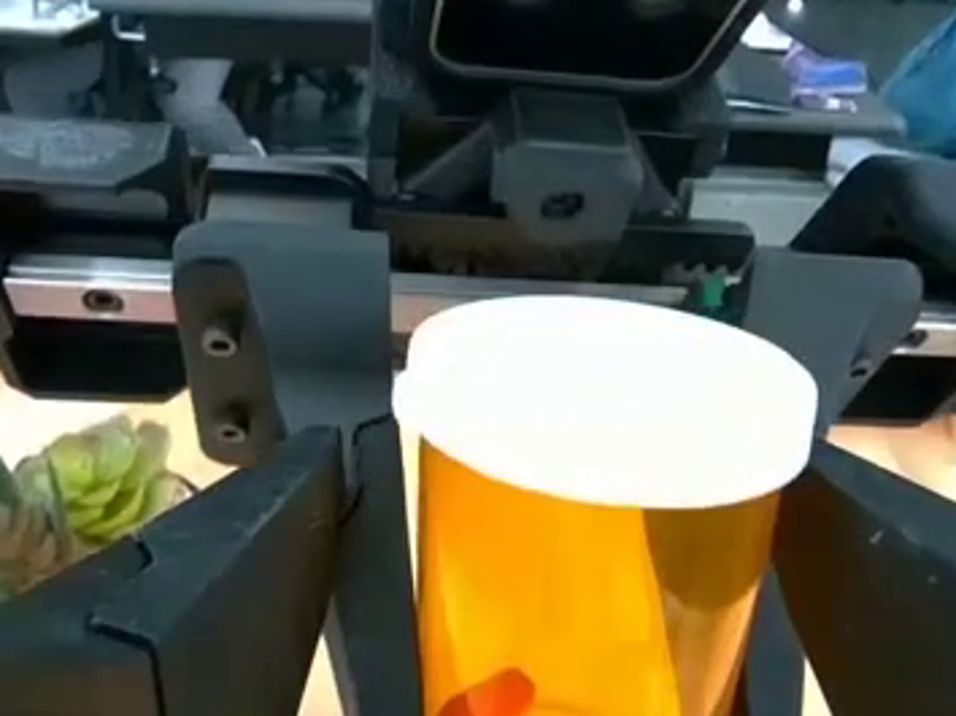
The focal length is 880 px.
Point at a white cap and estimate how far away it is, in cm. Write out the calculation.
Position in the image: (611, 401)
Opposite edges: (403, 373), (812, 432)
Size in the image = √((812 − 403)² + (432 − 373)²) = 413 px
Real size ≈ 4.3 cm
Depth = focal length × real size ÷ size in the image = 880 × 4.3 ÷ 413 = 9.2 cm
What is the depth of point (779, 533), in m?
0.102
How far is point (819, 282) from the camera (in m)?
0.137
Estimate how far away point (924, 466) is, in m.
0.459
